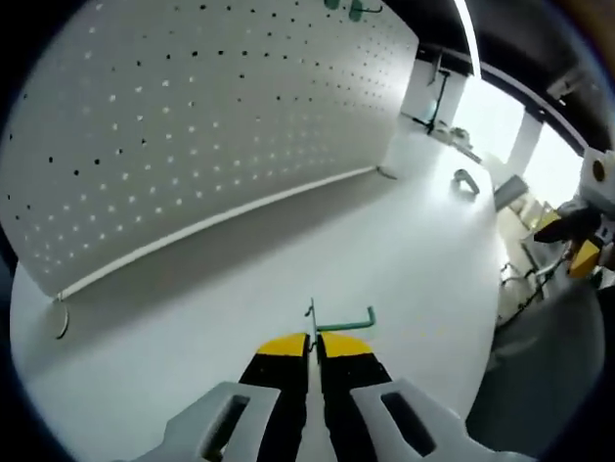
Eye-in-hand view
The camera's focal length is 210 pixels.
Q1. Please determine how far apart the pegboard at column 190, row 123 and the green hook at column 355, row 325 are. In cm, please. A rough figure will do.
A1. 25 centimetres

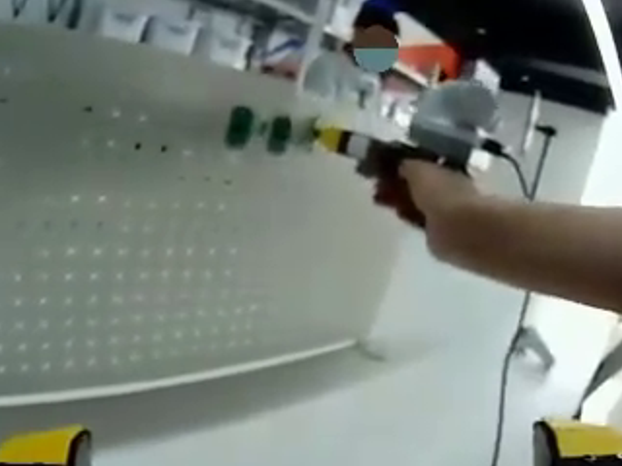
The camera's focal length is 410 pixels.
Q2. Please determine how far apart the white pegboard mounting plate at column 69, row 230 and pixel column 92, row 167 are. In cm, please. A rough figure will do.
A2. 6 centimetres

